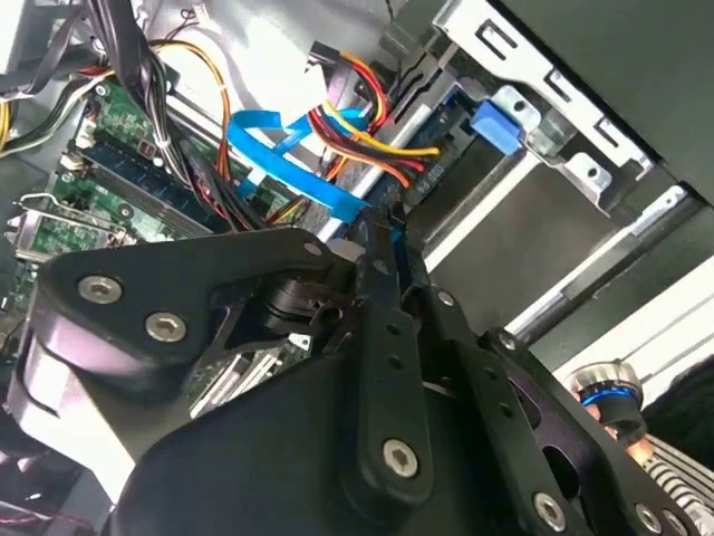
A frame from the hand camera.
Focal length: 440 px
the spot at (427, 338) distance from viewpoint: 113 mm
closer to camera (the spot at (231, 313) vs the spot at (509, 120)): The spot at (231, 313)
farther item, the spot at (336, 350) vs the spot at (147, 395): The spot at (336, 350)
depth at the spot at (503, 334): 121 mm
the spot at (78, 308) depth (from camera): 64 mm
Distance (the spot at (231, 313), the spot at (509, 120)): 108 mm
